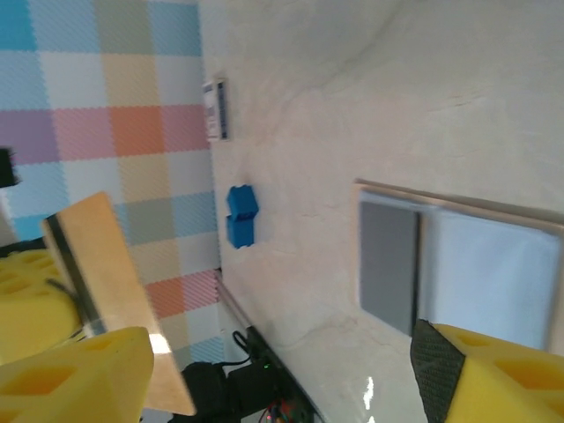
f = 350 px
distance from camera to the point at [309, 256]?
36.3 cm.
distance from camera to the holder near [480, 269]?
18.0 cm.
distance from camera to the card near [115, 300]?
12.7 cm.
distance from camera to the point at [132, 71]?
61.0 cm.
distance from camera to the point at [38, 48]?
54.1 cm.
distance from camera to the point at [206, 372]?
46.1 cm.
